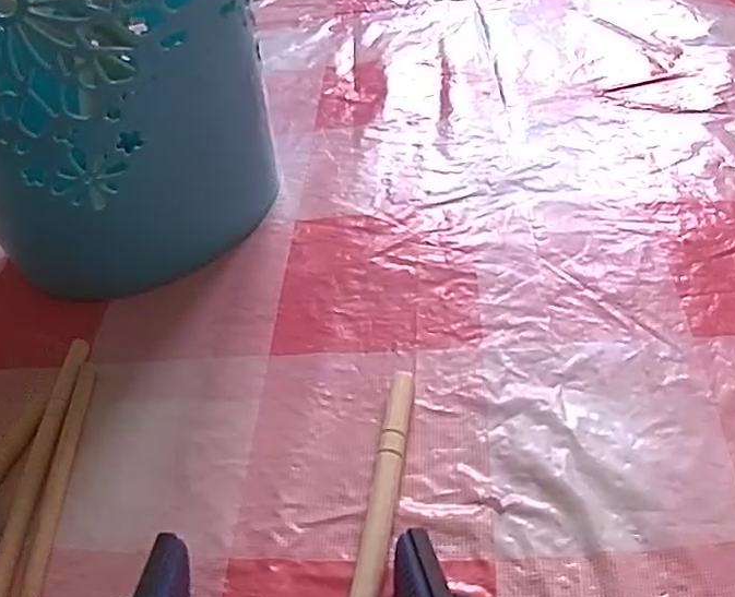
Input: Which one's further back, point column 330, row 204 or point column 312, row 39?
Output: The farther one is point column 312, row 39.
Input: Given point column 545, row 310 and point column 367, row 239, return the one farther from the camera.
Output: Farther: point column 367, row 239
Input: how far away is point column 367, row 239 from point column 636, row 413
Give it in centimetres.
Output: Close to 9.5 cm.
